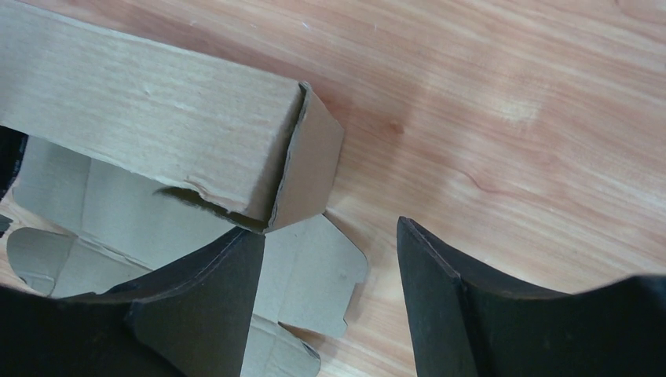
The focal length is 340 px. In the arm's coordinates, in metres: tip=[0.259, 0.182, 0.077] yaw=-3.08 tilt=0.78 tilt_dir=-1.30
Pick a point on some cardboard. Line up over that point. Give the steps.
Cardboard: at (221, 129)
Spot straight below the gripper: (342, 202)
Error right in the image ≈ -0.023 m
Error up in the image ≈ 0.043 m
Image right, in the arm's axes = (cos(yaw), sin(yaw)) = (cos(-3.08), sin(-3.08)) = (-0.998, -0.062)
Image up, in the arm's axes = (-sin(yaw), cos(yaw)) = (0.062, -0.998)
Move = error right × image right + error up × image up = -0.023 × (-0.998, -0.062) + 0.043 × (0.062, -0.998) = (0.026, -0.041) m
Target = tip + move = (0.259, 0.182) + (0.026, -0.041) = (0.285, 0.141) m
Distance to move = √(0.026² + (-0.041)²) = 0.049 m
Already lined up (within 0.02 m)? 0.049 ≥ 0.02, so no
